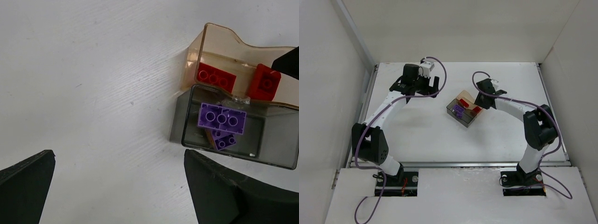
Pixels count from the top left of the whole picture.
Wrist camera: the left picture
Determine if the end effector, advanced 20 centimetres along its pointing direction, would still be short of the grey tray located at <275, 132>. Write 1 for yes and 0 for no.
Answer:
0
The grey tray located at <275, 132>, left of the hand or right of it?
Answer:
right
